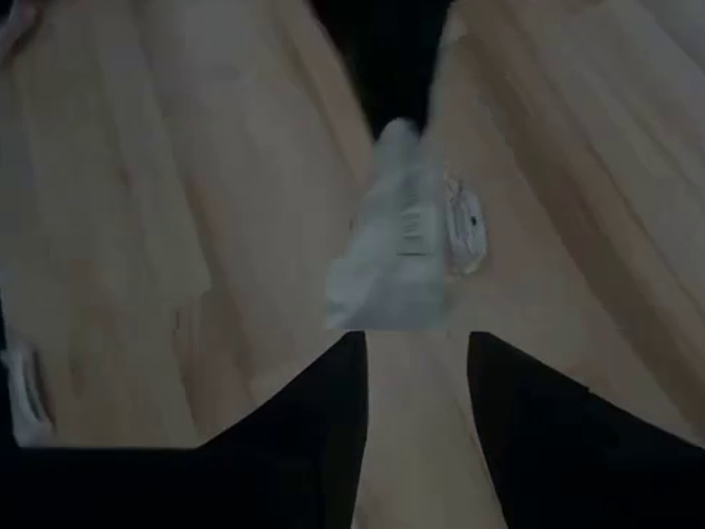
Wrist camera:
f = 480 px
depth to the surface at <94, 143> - 18.0 in.
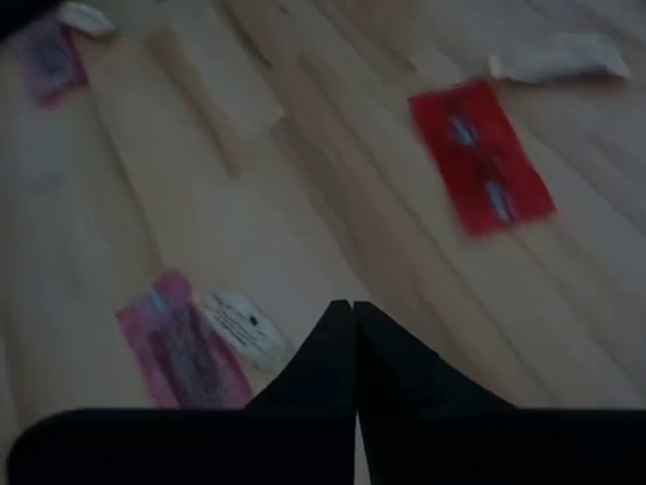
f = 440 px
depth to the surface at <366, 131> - 12.2 in.
